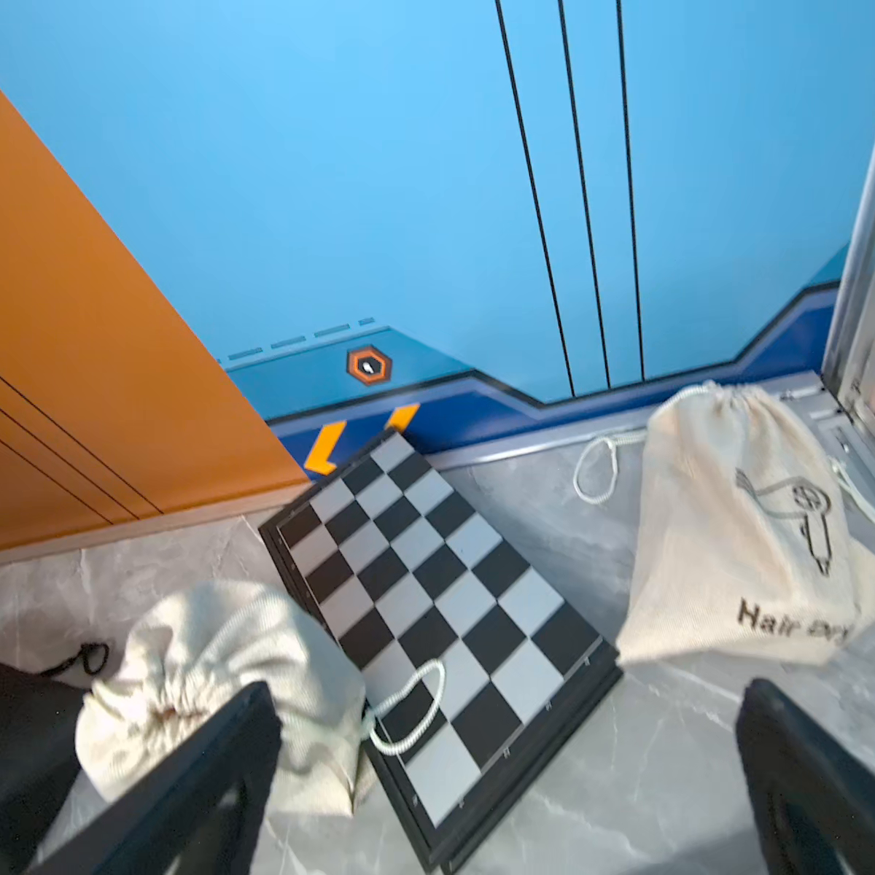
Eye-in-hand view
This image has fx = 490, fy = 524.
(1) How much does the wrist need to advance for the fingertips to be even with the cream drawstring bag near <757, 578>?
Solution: 166 mm.
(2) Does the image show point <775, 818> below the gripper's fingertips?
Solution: Yes.
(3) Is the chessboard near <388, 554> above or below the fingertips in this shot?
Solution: Above.
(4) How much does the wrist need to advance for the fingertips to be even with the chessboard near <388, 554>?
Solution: 265 mm.
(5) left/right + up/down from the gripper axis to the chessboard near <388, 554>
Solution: Left: 104 mm, then down: 188 mm.
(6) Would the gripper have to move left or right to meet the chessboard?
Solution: Left.
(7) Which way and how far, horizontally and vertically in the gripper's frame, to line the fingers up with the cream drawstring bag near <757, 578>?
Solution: Right: 150 mm, then down: 121 mm.
